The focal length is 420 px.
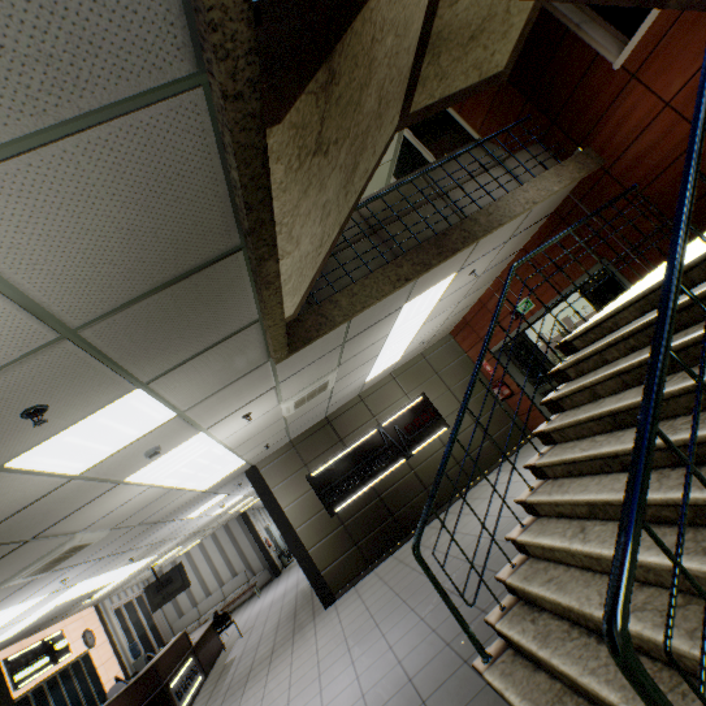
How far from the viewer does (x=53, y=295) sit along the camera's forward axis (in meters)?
1.75

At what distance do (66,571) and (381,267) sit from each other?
699 centimetres

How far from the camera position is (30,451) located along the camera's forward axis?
2.77m

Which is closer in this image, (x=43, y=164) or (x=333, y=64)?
(x=43, y=164)

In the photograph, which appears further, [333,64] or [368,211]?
[368,211]

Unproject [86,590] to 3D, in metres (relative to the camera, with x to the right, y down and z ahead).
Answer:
(-6.41, 5.69, 10.01)

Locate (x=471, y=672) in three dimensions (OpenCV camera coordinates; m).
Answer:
(1.02, 2.75, 3.74)

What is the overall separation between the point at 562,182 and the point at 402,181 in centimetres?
200

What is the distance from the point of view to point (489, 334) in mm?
4366

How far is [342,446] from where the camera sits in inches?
389

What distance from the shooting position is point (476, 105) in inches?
259

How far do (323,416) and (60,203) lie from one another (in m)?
8.66

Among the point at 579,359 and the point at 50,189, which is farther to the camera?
the point at 579,359

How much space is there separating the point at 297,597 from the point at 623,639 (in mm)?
12454

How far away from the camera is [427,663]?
14.2 feet

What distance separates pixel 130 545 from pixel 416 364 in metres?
7.49

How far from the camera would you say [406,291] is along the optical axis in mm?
5171

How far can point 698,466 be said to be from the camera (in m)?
2.41

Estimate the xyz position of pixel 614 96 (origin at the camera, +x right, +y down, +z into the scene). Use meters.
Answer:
(3.11, -3.06, 4.95)

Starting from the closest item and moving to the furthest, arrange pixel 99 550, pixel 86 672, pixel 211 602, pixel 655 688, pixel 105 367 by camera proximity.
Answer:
1. pixel 655 688
2. pixel 105 367
3. pixel 99 550
4. pixel 86 672
5. pixel 211 602

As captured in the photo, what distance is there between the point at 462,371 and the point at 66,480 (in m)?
9.03

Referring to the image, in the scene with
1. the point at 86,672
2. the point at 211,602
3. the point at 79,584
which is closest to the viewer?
the point at 79,584

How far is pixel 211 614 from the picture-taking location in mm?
17981
